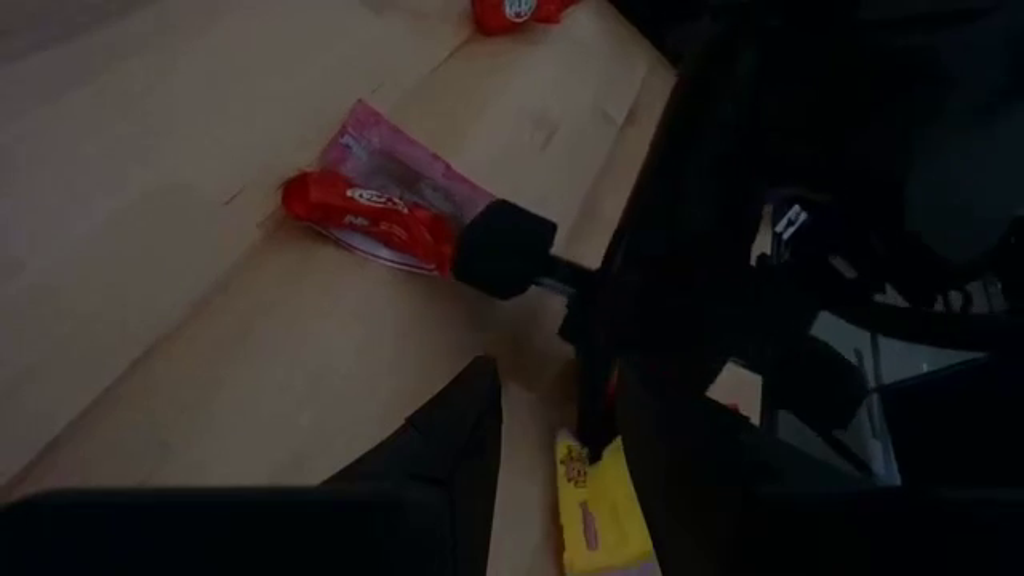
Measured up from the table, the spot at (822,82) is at 18.4 cm.
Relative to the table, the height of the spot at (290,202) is 1.5 cm.
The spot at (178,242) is 0.0 cm above the table.
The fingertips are 14.2 cm off the table.
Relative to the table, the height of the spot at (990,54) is 21.6 cm.
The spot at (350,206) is 2.1 cm above the table.
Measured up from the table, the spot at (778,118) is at 16.9 cm.
